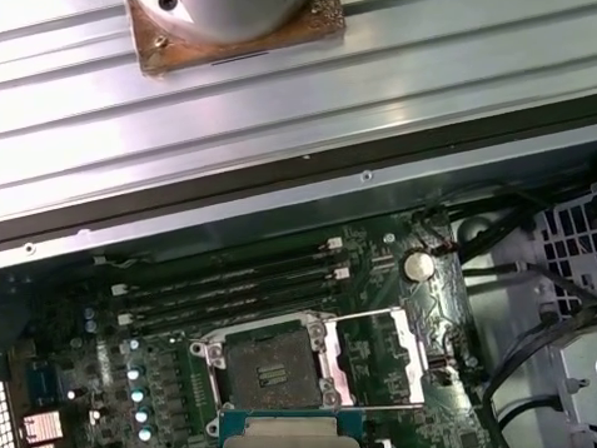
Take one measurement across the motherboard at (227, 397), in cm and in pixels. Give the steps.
Real span ≈ 30.2 cm
Edge pixels: (23, 427), (479, 362)
Apparent span = √((479 - 23)² + (427 - 362)²) = 461 px
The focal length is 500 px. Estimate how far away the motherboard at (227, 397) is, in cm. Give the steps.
Distance = focal length · real span / apparent span = 500 · 30.2 / 461 = 32.8 cm
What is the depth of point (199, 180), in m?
0.198
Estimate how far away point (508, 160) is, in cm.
20.0
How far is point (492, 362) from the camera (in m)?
0.351
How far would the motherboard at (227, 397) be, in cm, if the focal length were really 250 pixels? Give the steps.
Distance = focal length · real span / apparent span = 250 · 30.2 / 461 = 16.4 cm
